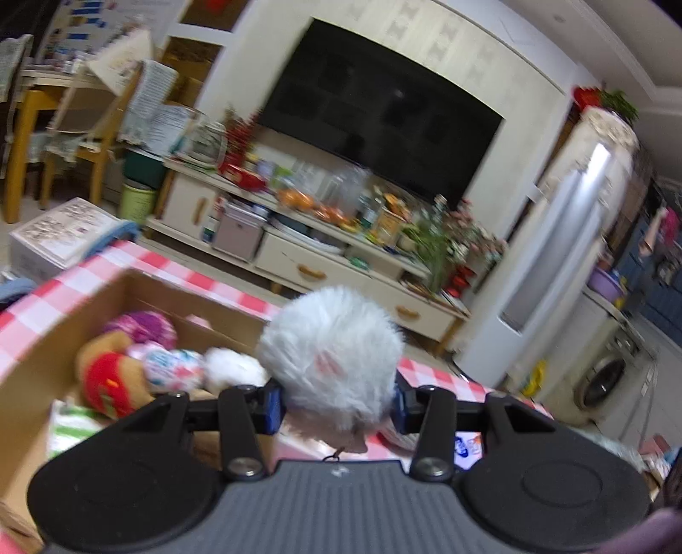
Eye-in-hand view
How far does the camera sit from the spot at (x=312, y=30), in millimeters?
1167 millimeters
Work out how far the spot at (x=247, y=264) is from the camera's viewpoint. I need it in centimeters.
142.3 centimeters
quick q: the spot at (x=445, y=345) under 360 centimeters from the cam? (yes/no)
Yes
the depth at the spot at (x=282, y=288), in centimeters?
154.8 centimeters
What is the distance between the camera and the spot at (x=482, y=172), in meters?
1.541 meters
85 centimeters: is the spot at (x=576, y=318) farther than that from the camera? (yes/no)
Yes
